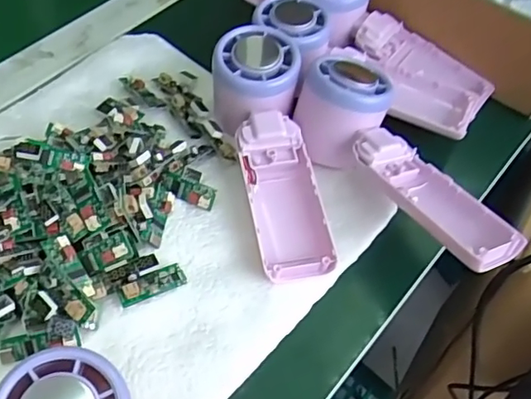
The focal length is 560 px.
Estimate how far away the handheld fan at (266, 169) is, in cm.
34.5
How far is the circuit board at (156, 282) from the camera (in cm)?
31.3
